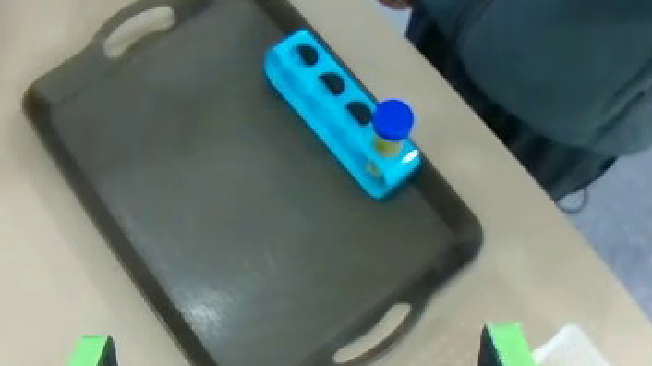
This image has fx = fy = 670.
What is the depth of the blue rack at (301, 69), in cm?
62.3
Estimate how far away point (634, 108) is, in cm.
56.9
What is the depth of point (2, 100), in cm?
64.9
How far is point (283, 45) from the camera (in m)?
0.628
